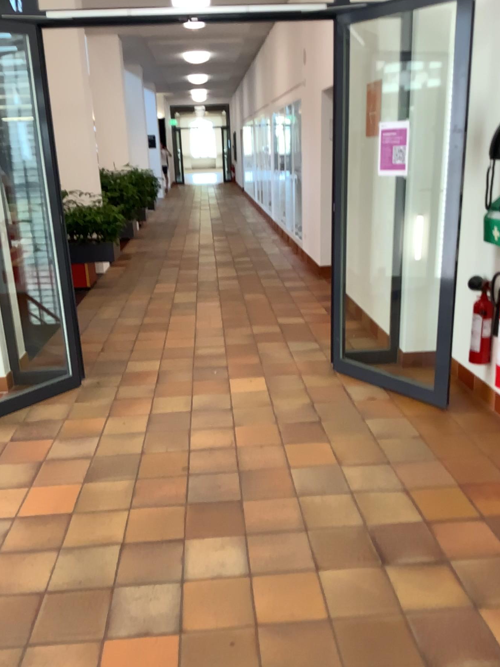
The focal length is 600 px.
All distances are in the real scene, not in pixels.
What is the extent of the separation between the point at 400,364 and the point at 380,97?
1.90 meters

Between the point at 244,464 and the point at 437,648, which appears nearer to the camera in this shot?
the point at 437,648

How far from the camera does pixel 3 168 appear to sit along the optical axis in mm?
4081

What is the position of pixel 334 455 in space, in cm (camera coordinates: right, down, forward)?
(45, 64, 316)

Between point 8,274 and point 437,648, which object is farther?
point 8,274

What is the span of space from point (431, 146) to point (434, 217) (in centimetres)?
45

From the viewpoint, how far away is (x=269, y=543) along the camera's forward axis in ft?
8.16

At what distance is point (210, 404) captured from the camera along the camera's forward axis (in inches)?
151

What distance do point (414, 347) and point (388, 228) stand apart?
0.90 metres

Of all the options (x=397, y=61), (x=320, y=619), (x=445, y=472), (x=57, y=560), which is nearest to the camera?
(x=320, y=619)

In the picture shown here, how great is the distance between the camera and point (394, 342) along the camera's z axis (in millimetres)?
4385

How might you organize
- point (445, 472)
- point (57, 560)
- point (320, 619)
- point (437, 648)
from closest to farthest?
point (437, 648) → point (320, 619) → point (57, 560) → point (445, 472)

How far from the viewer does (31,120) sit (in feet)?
11.8

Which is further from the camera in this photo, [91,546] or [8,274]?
[8,274]

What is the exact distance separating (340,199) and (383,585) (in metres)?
2.50

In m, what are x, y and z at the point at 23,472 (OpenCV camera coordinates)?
(-1.17, 0.72, 3.08)

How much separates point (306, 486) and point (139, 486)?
2.66 feet

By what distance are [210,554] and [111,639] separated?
1.73 feet

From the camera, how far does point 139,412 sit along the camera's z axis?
3.74 meters

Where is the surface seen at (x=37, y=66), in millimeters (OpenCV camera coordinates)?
(-1260, -1579, 3487)

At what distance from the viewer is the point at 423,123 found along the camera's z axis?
3.88 meters

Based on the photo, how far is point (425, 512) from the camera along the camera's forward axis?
265cm

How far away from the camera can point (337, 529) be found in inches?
101
